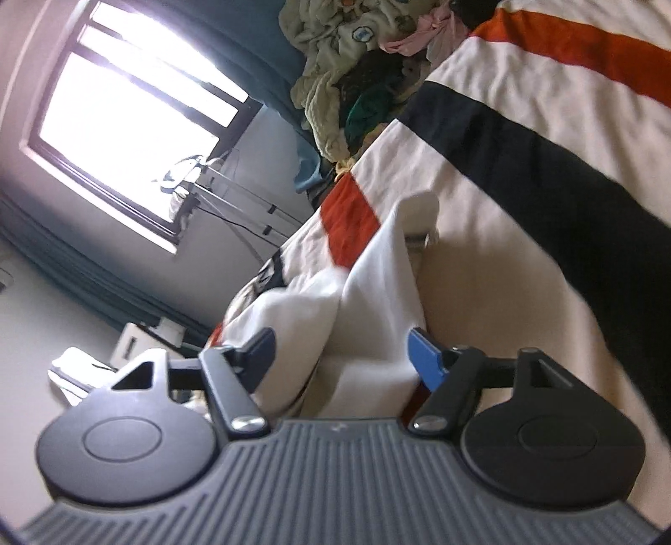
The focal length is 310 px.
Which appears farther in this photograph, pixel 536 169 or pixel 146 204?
pixel 146 204

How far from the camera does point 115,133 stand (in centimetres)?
141.0

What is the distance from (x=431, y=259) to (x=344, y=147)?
934 mm

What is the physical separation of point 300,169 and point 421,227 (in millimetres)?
1219

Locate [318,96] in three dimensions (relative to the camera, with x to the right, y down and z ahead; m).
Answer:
(-0.088, -0.627, 1.073)

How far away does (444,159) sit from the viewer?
33.7 cm

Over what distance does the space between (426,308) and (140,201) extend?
1.97m

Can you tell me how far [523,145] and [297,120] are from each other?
128.3 cm

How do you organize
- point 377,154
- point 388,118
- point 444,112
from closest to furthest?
point 444,112 < point 377,154 < point 388,118

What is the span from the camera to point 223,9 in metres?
1.04

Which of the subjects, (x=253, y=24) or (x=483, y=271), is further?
(x=253, y=24)

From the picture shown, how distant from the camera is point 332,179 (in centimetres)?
122.8

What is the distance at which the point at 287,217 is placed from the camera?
160.7 centimetres

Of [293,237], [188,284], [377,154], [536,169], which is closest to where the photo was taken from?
[536,169]

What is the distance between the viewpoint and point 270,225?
1.60 meters

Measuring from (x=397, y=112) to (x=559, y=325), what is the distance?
0.99 metres

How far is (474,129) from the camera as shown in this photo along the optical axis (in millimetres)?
313

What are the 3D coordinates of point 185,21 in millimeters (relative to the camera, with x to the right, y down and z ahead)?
(-745, -1146, 1021)

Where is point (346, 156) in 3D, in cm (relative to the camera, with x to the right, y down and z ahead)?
(1.9, -39.5, 113.4)

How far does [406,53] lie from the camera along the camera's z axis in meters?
0.89

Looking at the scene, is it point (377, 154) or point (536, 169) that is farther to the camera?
point (377, 154)

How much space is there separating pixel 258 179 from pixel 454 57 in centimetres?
133.9

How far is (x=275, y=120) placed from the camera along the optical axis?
1.44 metres
